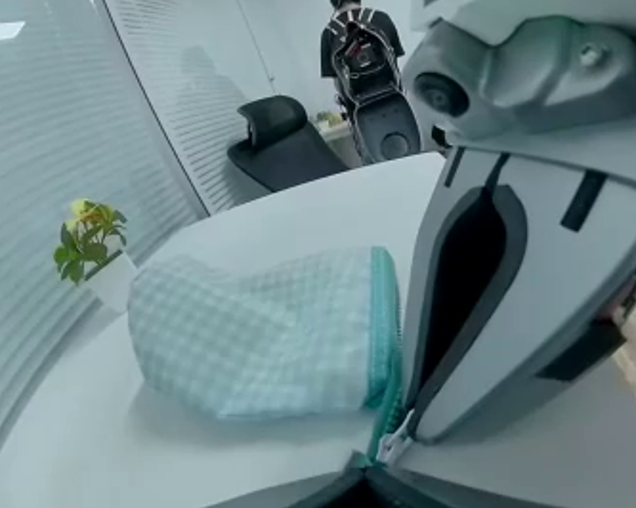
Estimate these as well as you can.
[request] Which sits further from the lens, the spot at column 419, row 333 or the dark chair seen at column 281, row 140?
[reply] dark chair seen at column 281, row 140
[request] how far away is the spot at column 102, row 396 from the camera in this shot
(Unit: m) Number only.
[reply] 0.217
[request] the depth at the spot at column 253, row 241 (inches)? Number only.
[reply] 15.6
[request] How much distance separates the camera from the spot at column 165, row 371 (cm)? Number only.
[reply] 14.8
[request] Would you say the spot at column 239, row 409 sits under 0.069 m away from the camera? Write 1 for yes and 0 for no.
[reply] 0
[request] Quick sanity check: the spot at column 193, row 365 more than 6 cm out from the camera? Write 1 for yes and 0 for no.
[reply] 1
